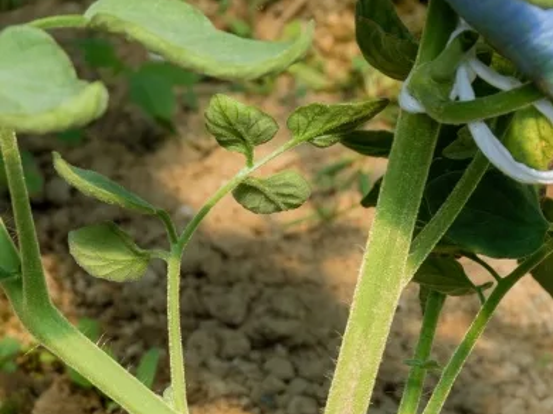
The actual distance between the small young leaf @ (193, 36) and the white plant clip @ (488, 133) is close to 7.8 cm.
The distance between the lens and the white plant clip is 48.0 cm.
